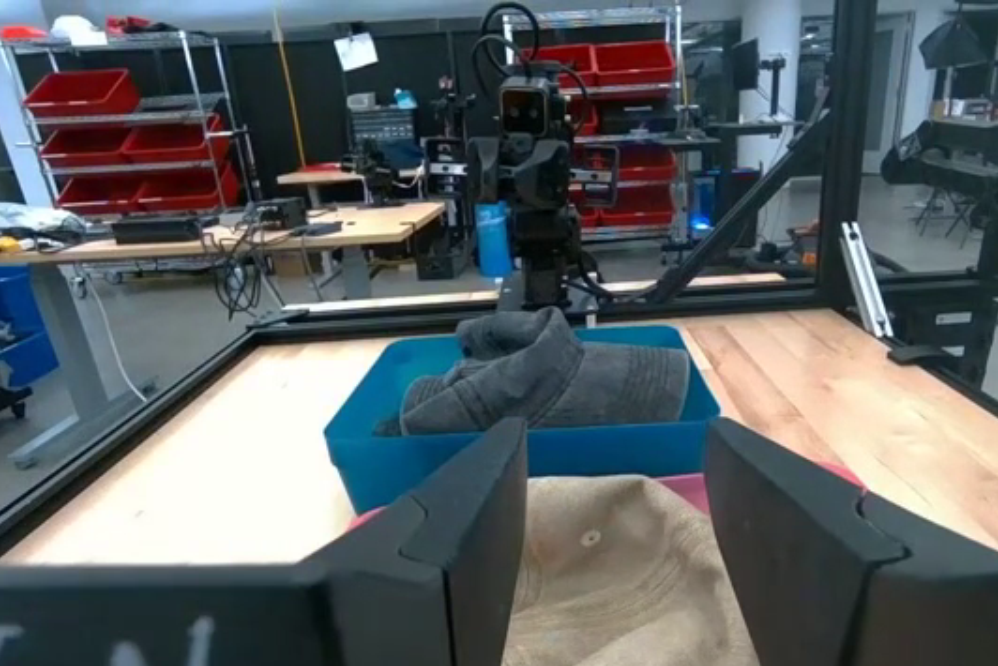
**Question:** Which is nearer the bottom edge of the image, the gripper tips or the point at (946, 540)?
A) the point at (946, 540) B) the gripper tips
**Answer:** A) the point at (946, 540)

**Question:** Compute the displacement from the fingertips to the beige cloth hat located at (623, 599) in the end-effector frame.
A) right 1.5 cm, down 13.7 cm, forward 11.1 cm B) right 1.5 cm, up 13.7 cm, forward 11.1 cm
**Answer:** A) right 1.5 cm, down 13.7 cm, forward 11.1 cm

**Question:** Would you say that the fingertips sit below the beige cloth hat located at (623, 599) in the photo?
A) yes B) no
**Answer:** B) no

